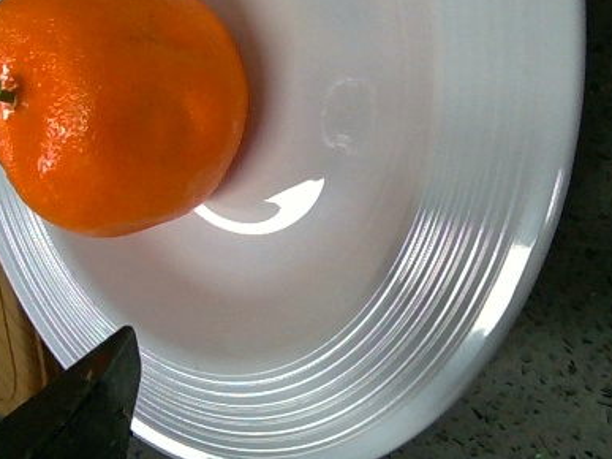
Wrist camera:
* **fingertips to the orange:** left: 59 millimetres, then up: 19 millimetres, then forward: 65 millimetres
